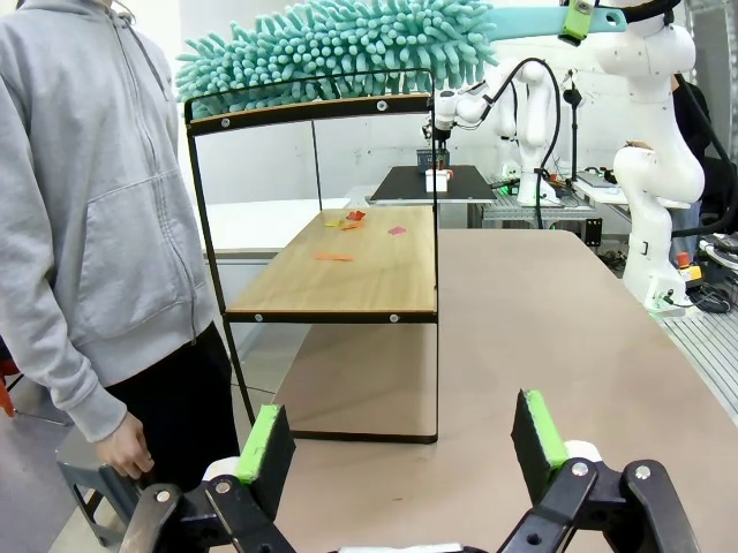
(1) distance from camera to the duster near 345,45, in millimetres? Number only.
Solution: 268
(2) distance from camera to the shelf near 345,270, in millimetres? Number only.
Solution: 452
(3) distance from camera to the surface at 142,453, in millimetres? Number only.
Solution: 479
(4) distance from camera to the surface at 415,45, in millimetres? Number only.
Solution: 263
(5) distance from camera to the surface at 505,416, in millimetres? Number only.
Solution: 451
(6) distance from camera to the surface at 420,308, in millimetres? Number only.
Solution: 361
